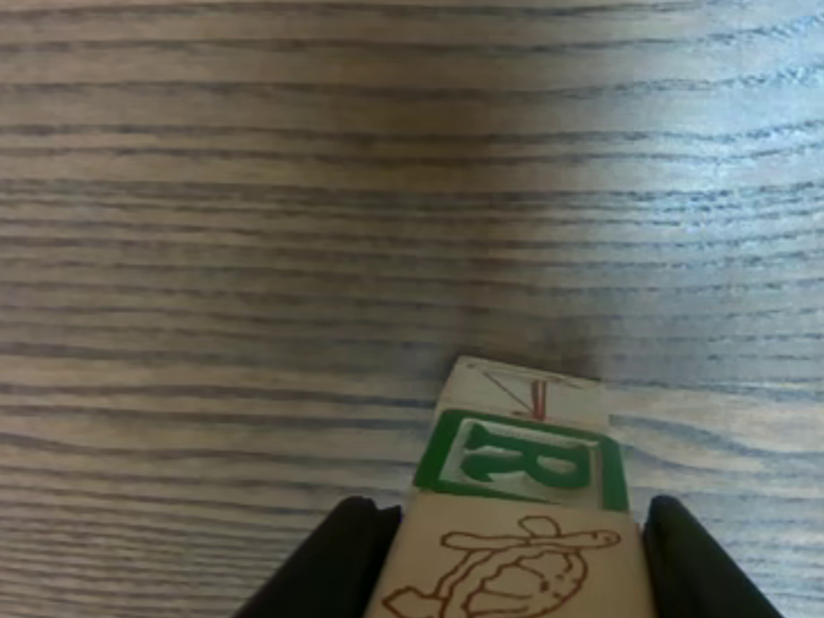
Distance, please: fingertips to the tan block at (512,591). approximately 19mm
